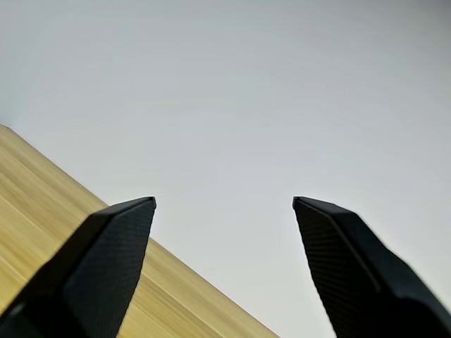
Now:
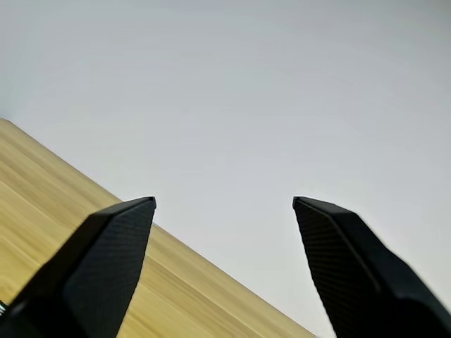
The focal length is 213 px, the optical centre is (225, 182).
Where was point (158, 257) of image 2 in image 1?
[150, 273]
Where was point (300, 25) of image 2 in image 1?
[299, 48]
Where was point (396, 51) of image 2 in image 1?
[392, 76]
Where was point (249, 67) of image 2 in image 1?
[249, 86]
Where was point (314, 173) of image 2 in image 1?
[311, 191]
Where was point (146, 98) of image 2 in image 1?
[146, 111]
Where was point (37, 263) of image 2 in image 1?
[24, 277]
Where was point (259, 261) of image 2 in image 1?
[254, 279]
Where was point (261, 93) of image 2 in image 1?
[260, 111]
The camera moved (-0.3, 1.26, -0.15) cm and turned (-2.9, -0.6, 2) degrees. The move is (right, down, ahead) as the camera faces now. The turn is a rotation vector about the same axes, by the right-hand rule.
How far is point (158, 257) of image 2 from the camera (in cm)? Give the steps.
Same point in image 1: (150, 273)
Lens distortion: small
Without the rotation = (150, 273) rotated by (2.9, 0.6, -2) degrees = (157, 263)
Parallax in y = 263 − 257 = 6 px, too small to triangulate
Estimated depth ≈ 55.0 cm
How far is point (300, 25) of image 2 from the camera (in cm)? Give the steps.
Same point in image 1: (299, 48)
Lens distortion: small
Without the rotation = (299, 48) rotated by (2.9, 0.6, -2) degrees = (299, 29)
Parallax in y = 29 − 25 = 4 px, too small to triangulate
Estimated depth ≈ 61.9 cm
